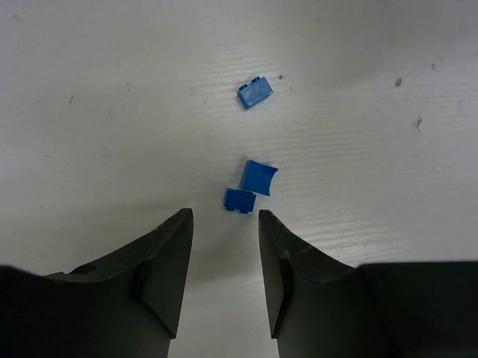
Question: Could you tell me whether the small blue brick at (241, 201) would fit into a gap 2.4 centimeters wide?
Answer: yes

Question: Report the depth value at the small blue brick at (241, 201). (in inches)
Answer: ~6.2 inches

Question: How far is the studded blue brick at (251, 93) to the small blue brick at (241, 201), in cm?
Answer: ~5.7 centimeters

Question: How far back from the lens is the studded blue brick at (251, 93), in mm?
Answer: ~153 millimeters

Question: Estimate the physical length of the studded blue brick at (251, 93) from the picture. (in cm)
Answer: ~1.7 centimeters

